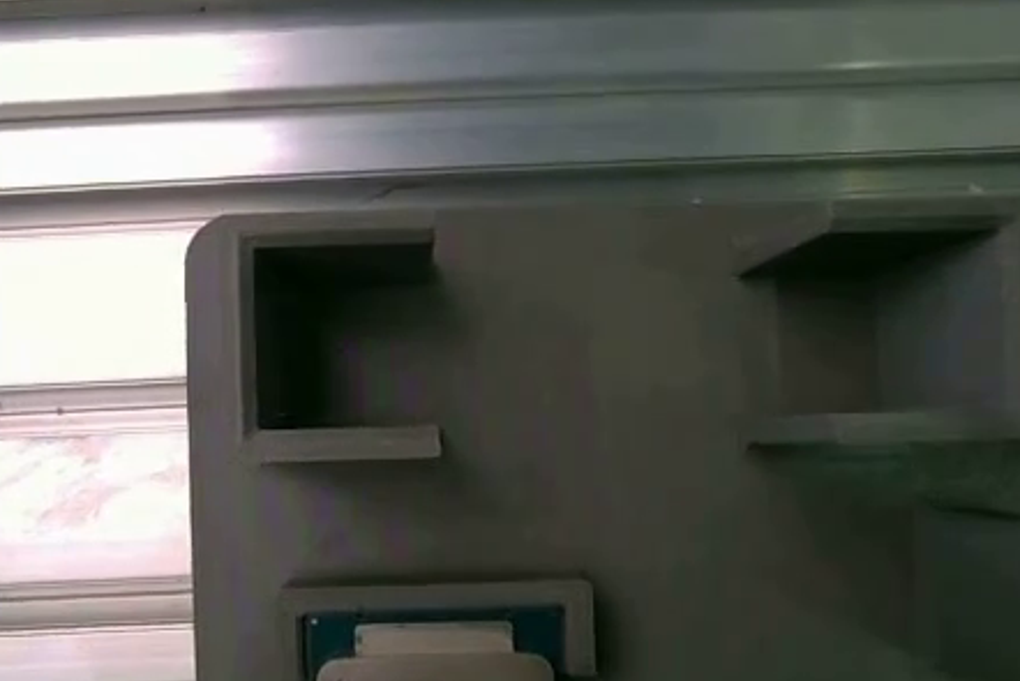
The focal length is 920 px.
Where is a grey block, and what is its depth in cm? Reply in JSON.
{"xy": [898, 333], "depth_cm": 17.0}
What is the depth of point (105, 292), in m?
0.18
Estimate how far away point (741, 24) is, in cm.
18.7
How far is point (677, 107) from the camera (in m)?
0.19
